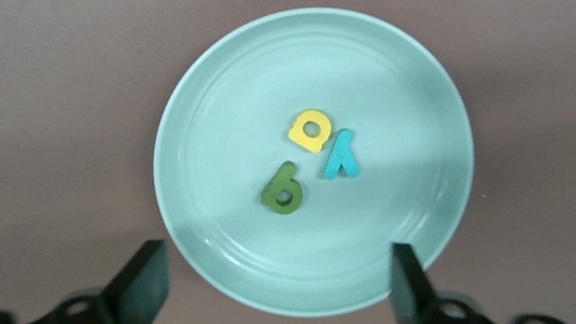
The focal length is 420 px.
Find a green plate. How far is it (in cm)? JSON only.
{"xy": [314, 261], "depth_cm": 28.9}
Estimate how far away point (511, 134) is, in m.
0.29
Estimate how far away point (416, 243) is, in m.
0.28
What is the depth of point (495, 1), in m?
0.28
